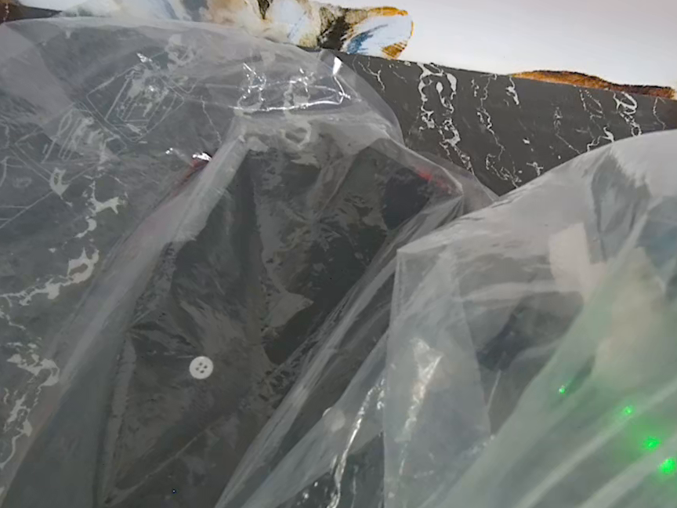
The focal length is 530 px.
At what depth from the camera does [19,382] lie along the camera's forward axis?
319 mm

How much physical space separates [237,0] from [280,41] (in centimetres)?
5.0

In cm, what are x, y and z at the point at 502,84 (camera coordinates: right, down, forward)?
(17.2, -16.1, 54.3)

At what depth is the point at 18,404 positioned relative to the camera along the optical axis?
31.2cm

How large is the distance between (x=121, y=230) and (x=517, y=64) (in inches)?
16.81

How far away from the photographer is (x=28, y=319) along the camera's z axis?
344 mm

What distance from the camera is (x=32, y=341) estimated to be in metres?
0.336

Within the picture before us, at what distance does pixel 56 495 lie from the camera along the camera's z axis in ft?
0.921

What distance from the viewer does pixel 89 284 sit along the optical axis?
14.17 inches

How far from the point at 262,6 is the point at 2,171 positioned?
0.880 feet

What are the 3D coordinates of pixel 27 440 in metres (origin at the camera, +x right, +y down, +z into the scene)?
(-0.161, 0.095, 0.299)

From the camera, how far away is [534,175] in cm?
46.4

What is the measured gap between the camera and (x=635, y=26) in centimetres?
53.8

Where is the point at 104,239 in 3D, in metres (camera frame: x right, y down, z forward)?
(-0.150, -0.006, 0.382)

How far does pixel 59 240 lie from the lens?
38.1 cm
